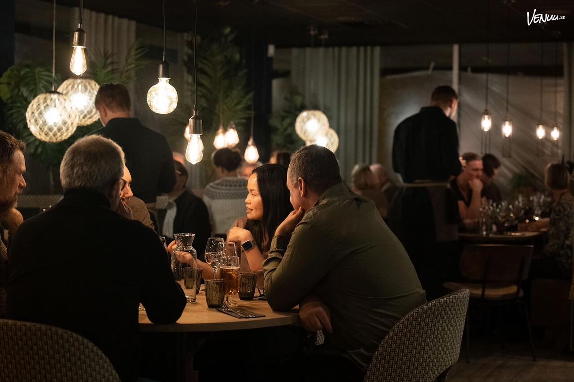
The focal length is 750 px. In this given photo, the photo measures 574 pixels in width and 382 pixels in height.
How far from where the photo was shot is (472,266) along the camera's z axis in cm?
589

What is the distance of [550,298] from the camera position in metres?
6.66

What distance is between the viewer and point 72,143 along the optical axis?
7324mm

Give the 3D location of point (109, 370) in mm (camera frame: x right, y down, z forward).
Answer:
(-548, 553, 2322)

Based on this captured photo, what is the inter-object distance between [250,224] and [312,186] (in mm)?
828

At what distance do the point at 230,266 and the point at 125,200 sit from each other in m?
0.98

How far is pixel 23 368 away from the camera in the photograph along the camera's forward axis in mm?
2291

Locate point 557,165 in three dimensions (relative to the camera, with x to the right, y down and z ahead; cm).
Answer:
(252, -24, 702)

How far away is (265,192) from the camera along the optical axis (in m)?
3.93

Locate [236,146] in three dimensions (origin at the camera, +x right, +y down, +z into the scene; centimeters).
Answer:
(-73, -66, 1105)

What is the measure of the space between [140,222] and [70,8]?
6766mm

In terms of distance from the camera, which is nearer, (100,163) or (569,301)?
(100,163)

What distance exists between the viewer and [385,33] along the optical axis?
10.4 meters

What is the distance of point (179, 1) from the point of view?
8086mm

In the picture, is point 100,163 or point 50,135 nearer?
point 100,163

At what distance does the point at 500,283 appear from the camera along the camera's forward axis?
20.4ft

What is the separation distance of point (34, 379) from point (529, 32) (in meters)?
9.11

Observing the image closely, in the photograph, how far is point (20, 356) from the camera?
2.28 metres

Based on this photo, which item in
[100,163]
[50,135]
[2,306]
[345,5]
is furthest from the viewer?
[345,5]

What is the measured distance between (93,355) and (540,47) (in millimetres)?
10315

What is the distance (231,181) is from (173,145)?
426cm

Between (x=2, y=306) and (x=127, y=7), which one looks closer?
(x=2, y=306)

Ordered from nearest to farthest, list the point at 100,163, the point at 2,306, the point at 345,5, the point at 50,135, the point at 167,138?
the point at 100,163
the point at 2,306
the point at 50,135
the point at 345,5
the point at 167,138
